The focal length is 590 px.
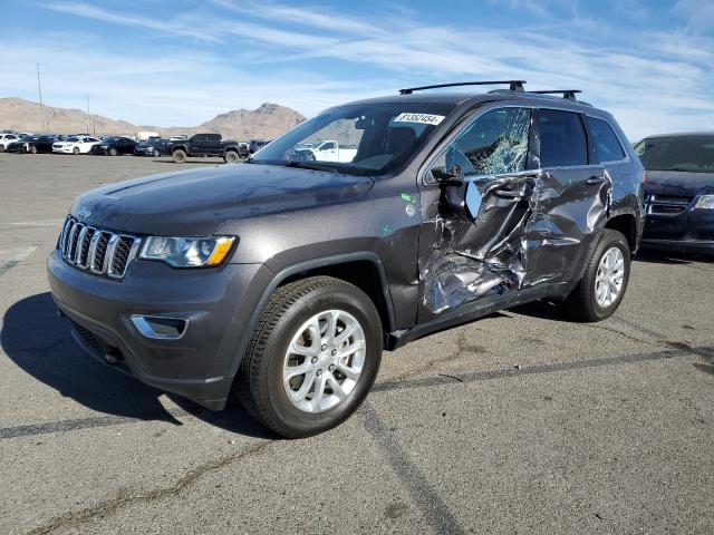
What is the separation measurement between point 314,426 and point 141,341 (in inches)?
38.8

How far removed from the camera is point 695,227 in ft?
24.2

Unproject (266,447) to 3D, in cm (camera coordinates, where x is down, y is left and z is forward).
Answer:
(92, 46, 299)

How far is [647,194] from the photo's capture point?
25.7 feet

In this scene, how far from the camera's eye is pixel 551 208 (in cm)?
431

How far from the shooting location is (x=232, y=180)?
3354mm

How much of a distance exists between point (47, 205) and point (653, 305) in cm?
1122

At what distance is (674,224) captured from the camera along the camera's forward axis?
7.52 metres

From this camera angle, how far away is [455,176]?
3.43 metres

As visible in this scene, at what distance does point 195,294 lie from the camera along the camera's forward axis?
2.60 meters

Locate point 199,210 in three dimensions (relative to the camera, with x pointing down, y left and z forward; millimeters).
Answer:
(-272, 748, 2777)

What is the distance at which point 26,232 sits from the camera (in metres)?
8.59

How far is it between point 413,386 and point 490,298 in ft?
2.63

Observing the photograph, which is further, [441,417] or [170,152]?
[170,152]

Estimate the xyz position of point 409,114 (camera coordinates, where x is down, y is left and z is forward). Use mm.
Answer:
(-1023, -353, 3910)

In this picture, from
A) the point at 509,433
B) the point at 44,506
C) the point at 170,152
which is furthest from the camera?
the point at 170,152

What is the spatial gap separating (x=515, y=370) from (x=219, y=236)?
238 centimetres

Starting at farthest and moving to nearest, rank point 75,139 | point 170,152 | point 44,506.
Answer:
point 75,139
point 170,152
point 44,506

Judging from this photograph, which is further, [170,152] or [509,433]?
[170,152]

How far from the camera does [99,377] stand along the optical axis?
147 inches

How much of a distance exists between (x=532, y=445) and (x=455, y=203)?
1421 mm

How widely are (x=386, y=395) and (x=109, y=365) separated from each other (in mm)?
1612

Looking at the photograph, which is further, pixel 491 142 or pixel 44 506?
pixel 491 142
